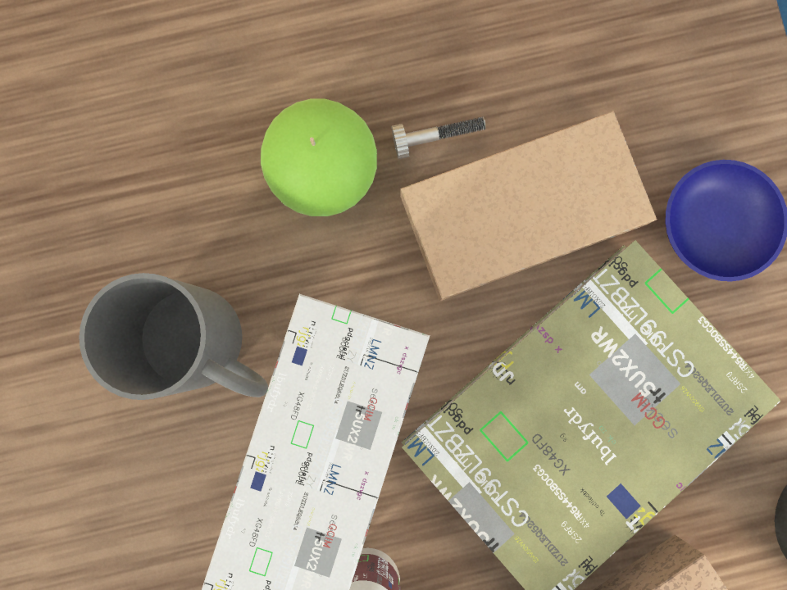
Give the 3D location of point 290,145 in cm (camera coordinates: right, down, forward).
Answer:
(-6.6, -9.5, 46.4)

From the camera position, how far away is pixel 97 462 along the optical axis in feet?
1.709

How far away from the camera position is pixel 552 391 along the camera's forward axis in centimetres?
49.8

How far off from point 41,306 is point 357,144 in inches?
10.28

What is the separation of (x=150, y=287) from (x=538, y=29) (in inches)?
13.20

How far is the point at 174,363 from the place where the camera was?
0.522 m

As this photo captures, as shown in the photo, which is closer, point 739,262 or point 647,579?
point 647,579

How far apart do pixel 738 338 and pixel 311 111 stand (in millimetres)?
342

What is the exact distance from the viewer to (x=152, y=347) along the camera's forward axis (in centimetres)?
52.2

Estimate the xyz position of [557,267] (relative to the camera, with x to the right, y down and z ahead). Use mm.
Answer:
(119, -20, 530)

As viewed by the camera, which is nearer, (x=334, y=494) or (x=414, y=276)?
(x=334, y=494)

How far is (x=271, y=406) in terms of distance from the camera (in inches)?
12.85

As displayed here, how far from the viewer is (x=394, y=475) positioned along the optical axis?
20.47 inches

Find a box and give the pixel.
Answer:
(317, 452)

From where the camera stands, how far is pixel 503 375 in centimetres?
49.9

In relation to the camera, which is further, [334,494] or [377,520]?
[377,520]

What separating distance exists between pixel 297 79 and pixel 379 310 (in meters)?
0.182

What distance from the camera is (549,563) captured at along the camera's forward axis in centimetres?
49.1
